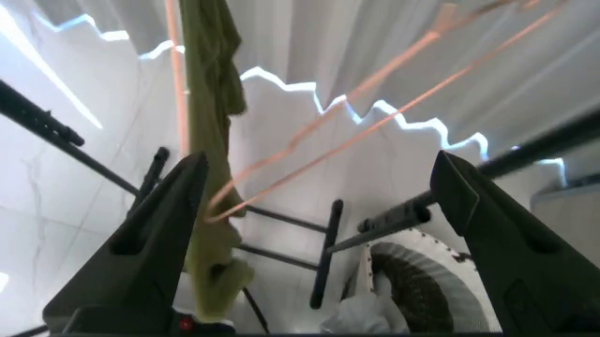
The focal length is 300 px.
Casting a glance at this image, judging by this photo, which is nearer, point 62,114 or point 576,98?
point 576,98

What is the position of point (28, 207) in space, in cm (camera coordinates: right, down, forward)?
(-96.9, 14.0, 107.7)

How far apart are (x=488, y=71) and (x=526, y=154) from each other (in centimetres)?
87.2

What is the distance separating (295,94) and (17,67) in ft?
3.799

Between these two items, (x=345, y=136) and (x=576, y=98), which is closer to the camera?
(x=576, y=98)

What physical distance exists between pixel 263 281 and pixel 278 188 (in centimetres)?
35.0

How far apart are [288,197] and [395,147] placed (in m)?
0.516

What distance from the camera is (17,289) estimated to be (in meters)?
0.992

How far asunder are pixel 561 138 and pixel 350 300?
0.602m

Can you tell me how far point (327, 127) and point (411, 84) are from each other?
372 mm

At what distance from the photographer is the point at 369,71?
1117 mm

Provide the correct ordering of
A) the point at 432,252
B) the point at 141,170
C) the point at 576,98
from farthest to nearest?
the point at 141,170 → the point at 576,98 → the point at 432,252

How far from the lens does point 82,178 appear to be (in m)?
1.132

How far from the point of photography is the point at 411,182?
1276mm

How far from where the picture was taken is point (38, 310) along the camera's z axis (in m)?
0.980

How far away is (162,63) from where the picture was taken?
1.324m

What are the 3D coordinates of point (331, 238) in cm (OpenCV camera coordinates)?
(12.4, 26.2, 114.0)

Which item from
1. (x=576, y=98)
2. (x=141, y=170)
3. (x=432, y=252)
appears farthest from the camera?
(x=141, y=170)

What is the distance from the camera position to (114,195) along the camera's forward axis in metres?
1.127

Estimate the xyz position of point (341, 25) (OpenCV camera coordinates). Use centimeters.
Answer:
(13.8, -45.4, 96.3)

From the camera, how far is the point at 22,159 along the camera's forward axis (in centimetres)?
112.8

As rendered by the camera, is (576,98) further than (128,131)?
No

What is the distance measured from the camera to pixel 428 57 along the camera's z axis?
1003mm
